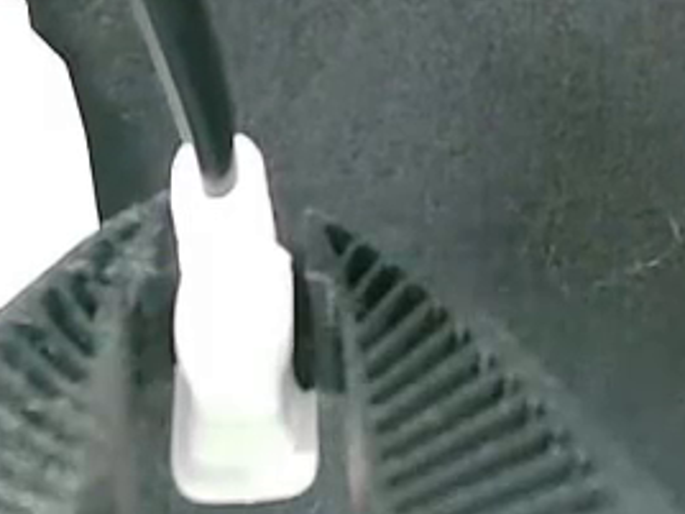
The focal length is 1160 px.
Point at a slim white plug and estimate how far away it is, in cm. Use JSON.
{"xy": [233, 379], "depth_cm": 12.0}
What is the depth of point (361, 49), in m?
0.190
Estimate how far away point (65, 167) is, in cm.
17.3
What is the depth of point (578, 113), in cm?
18.5
